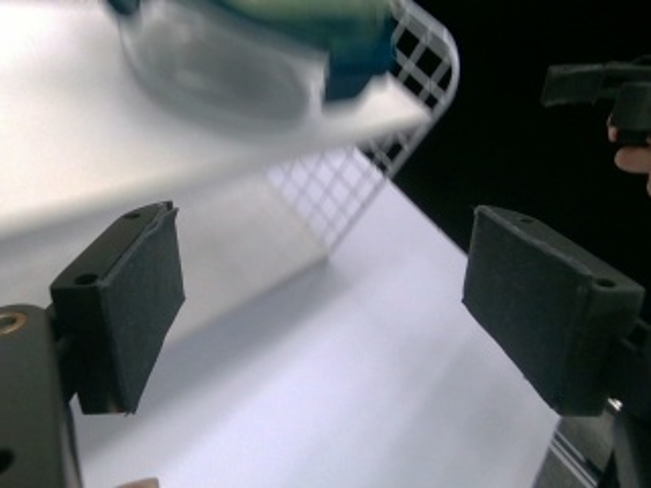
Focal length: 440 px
(1) Given pixel (625, 161) and the blurred round container @ (220, 70), return the one closer to the camera.
Solution: The blurred round container @ (220, 70).
(2) Distance of pixel (546, 137) from the lens?
Solution: 101.7 centimetres.
(3) Guess how far pixel (407, 397) is from the lens.
Solution: 43.3 centimetres.
